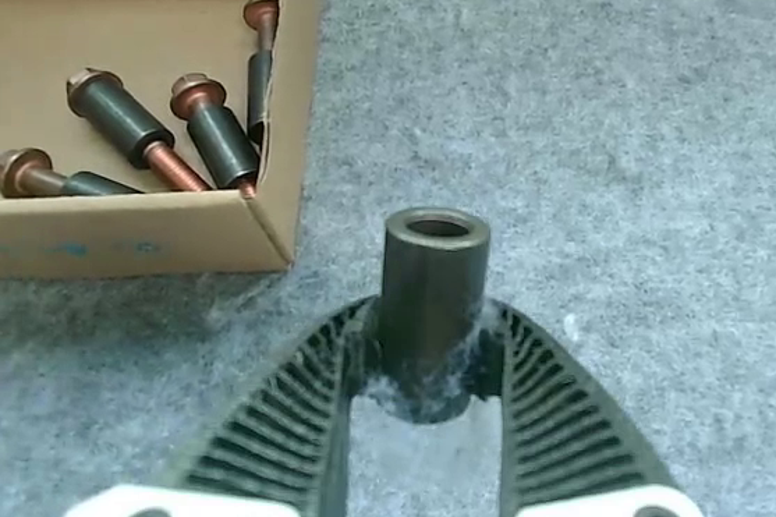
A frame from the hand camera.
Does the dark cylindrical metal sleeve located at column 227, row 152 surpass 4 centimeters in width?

no

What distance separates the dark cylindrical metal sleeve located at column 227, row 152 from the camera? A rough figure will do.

22 centimeters

